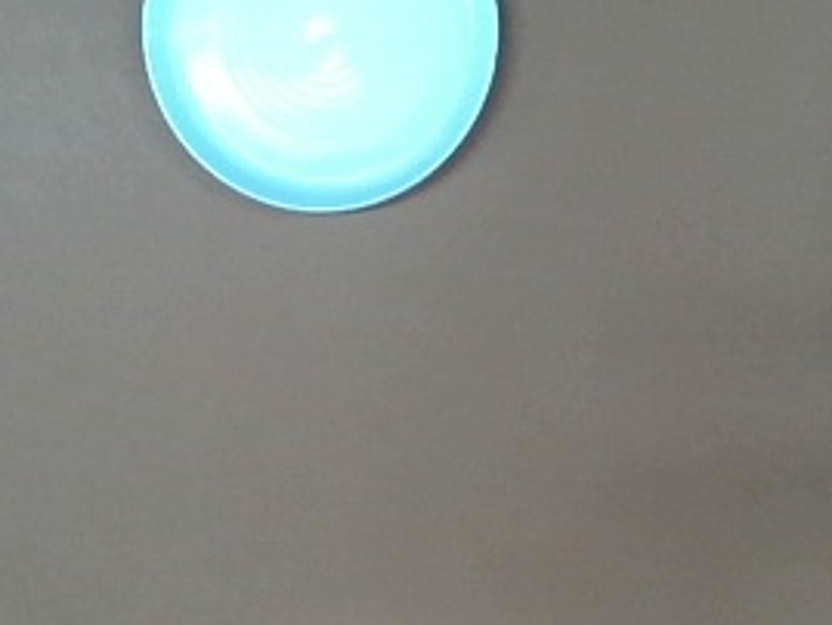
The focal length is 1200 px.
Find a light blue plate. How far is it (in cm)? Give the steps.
Pixel: (317, 7)
Opposite edges: (143, 29), (496, 29)
Span in the image = 496 - 143 = 353 px
True span: about 18.4 cm
Distance from the camera = focal length * true span / span in the image = 1200 * 18.4 / 353 = 62.5 cm
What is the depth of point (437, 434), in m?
0.665
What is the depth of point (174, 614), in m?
0.686
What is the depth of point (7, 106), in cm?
64.8
